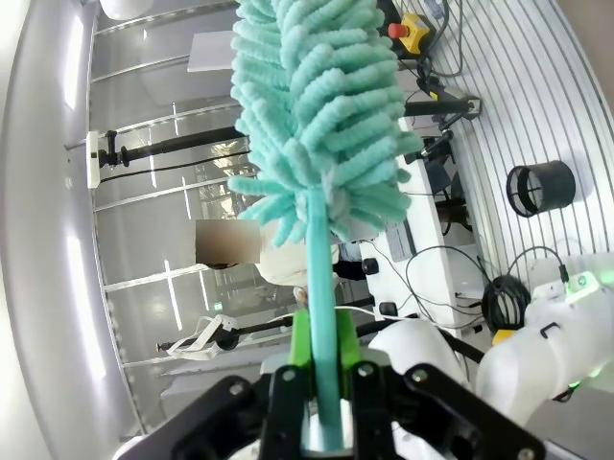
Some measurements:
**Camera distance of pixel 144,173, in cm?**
250.6 cm

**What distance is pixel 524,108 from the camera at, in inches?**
19.3 in

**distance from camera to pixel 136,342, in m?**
2.356 m

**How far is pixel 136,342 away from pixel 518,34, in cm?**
280.1 cm

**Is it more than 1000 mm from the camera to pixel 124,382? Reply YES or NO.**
YES

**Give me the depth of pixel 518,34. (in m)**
0.438 m

